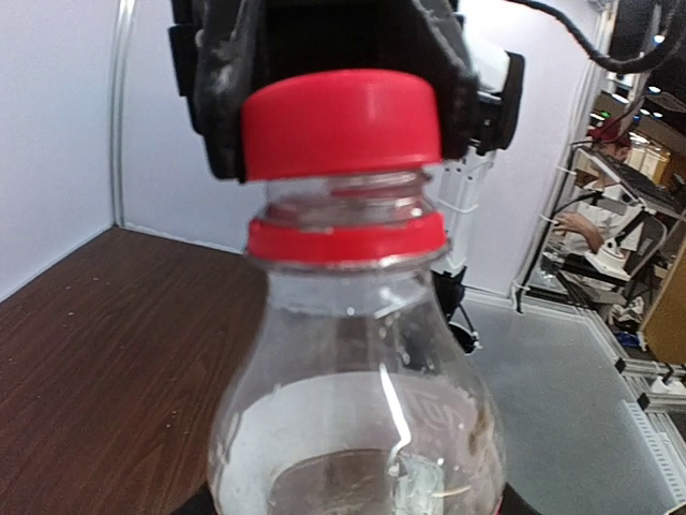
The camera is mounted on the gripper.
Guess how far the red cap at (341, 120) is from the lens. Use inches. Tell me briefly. Roughly 2.2 in from the viewpoint.
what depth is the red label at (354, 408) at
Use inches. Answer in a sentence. I'd say 2.4 in.
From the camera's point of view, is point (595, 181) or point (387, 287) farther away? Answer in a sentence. Point (595, 181), it's more distant.
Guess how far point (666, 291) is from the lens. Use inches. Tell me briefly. Depth: 83.6 in.
